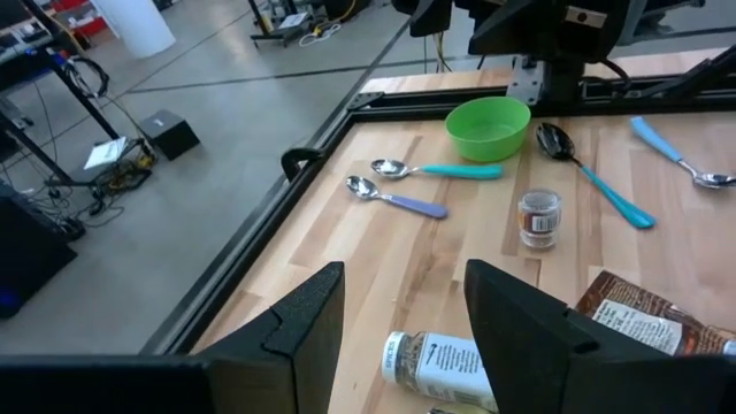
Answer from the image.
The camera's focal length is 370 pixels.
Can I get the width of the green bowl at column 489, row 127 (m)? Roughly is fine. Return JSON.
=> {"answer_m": 0.11}
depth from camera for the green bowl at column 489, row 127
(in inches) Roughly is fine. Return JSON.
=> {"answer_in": 22}
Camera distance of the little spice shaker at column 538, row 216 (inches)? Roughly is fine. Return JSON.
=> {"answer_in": 15}
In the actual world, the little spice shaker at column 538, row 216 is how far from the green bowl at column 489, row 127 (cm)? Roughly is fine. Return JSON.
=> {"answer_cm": 23}
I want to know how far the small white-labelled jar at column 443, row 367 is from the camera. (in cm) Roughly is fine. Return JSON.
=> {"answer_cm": 30}
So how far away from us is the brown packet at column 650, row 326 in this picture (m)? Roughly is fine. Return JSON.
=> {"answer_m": 0.31}
